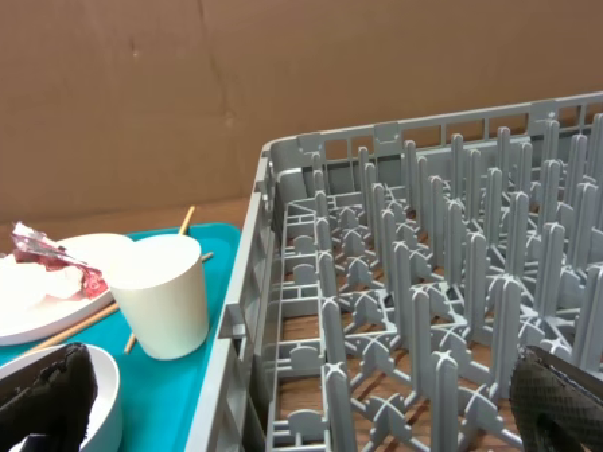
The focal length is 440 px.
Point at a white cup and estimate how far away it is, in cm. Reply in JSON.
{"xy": [167, 283], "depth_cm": 31.9}
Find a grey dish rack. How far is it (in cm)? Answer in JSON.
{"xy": [497, 237], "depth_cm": 41.4}
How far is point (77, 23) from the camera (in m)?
0.560
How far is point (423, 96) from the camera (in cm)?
57.5
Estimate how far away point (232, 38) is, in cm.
55.7
